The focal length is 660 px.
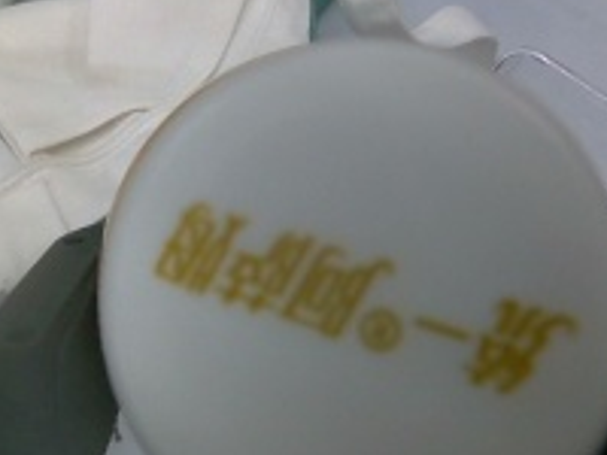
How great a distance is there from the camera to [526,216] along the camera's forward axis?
2.79 inches

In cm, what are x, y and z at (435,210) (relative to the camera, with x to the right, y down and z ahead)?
(1.4, -0.2, 7.1)

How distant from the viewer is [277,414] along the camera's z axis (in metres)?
0.068

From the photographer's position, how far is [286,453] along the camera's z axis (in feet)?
0.223

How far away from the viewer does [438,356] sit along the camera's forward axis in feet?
0.226

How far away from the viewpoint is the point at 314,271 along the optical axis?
0.070 meters

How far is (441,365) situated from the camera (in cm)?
6.9

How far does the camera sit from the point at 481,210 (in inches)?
2.79

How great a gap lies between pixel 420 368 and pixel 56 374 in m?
0.040

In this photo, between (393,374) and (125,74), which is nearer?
(393,374)

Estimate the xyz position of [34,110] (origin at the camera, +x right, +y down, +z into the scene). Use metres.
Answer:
(-0.095, -0.041, 0.227)

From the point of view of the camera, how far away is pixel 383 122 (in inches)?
2.83

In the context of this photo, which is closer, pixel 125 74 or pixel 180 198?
pixel 180 198

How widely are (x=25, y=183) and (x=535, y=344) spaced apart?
0.172 meters

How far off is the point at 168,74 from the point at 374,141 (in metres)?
0.194

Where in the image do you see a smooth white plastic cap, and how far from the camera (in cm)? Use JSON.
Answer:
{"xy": [371, 301], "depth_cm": 6.9}

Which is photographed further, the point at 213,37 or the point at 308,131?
the point at 213,37
